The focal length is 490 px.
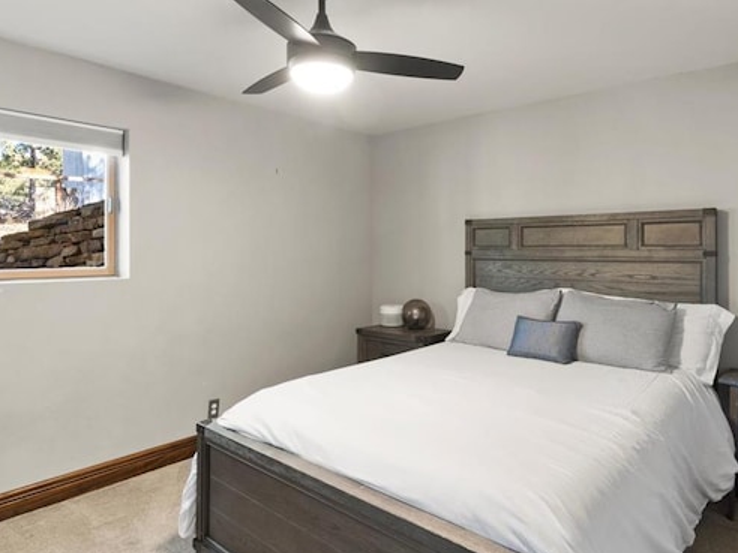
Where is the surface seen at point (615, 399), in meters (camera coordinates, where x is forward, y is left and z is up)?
(2.04, -1.05, -0.52)

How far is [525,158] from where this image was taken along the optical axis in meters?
3.54

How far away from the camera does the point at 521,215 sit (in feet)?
11.7

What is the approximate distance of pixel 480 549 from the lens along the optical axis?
4.13 feet

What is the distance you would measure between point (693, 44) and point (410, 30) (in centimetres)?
150

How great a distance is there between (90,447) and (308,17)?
8.65 feet

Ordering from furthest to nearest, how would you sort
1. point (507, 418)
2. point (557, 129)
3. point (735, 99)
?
1. point (557, 129)
2. point (735, 99)
3. point (507, 418)

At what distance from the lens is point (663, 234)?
2874 millimetres

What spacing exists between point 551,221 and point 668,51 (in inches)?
48.5

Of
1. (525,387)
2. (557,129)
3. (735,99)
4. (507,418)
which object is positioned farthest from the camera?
(557,129)

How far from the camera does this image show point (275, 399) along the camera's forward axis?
7.00 feet

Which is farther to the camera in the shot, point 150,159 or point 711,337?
point 150,159

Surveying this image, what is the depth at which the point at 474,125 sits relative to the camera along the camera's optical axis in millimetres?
3799

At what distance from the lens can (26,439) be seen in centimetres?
272

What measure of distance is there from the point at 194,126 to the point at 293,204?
3.11 ft

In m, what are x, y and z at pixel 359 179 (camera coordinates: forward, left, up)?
(4.46, 0.08, 0.90)

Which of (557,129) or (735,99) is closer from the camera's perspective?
(735,99)

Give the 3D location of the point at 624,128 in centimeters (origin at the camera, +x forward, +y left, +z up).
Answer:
(306, -167, 97)

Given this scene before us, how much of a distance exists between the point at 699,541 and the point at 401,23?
282 centimetres

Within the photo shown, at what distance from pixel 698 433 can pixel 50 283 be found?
3.35 metres

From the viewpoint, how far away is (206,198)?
339cm

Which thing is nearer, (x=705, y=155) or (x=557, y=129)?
(x=705, y=155)

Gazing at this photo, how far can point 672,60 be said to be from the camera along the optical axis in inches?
104
